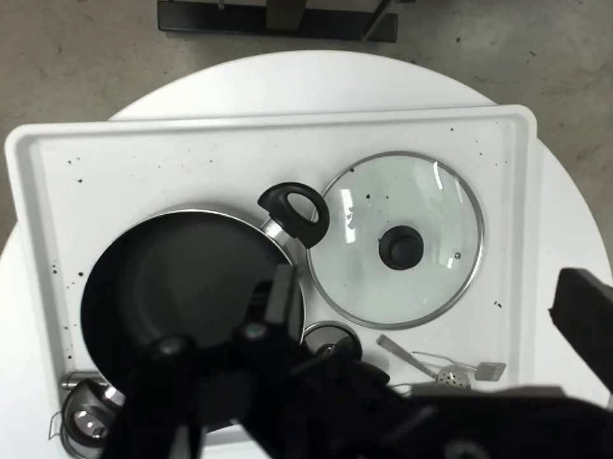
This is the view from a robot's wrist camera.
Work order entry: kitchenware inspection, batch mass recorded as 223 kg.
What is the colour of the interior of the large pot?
The interior of the large pot is black.
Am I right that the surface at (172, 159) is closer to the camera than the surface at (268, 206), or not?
No.
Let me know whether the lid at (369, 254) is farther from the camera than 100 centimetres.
No.
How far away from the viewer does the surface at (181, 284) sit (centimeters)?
~64.5 centimetres.
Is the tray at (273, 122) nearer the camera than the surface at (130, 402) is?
No.
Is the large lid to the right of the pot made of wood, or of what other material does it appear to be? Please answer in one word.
Glass
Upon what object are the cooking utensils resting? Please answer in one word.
Tray
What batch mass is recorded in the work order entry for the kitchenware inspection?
The recorded batch mass is 223 kg.
